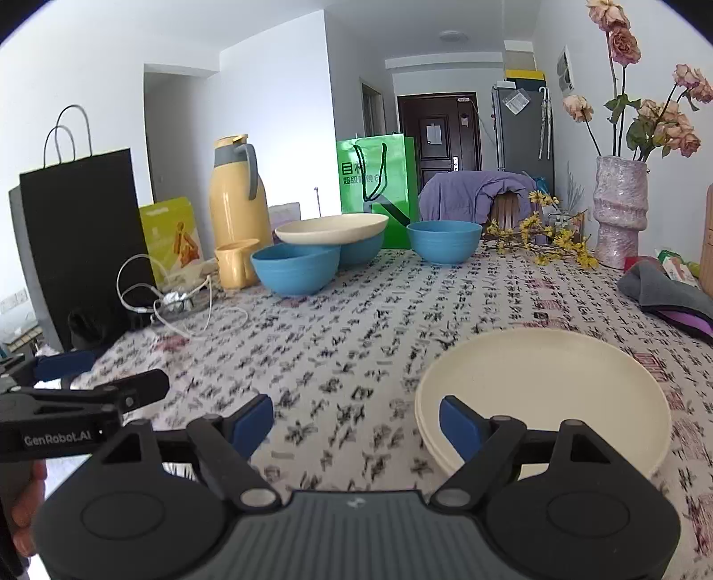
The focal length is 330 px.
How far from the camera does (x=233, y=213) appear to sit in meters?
0.675

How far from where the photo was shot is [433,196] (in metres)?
1.318

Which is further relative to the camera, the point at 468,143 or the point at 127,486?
the point at 468,143

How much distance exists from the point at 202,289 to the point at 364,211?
413mm

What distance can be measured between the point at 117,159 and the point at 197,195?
3.639m

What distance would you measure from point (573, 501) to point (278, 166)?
347.8 cm

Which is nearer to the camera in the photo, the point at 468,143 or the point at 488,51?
the point at 488,51

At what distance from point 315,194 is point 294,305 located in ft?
9.221

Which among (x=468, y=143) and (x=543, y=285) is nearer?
(x=543, y=285)

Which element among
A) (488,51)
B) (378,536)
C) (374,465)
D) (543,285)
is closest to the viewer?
(378,536)

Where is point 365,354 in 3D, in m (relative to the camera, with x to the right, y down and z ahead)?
(0.008, 0.034, 0.352)

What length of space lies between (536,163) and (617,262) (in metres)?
2.708

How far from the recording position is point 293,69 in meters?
2.499

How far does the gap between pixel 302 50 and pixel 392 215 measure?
2.956 m

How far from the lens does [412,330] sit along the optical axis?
0.388 m

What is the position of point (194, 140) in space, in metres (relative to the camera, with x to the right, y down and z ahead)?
(-1.972, -2.184, 3.206)

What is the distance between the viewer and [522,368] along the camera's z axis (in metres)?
0.285

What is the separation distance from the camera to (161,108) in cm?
313.5

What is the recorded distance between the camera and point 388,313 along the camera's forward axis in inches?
17.36

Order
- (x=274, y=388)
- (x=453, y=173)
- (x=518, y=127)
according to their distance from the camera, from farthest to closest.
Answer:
1. (x=518, y=127)
2. (x=453, y=173)
3. (x=274, y=388)

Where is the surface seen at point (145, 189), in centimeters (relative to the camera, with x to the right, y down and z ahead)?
(-193.0, -120.9, 239.4)

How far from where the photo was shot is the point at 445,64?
11.720 feet

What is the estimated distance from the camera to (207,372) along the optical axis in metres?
0.340
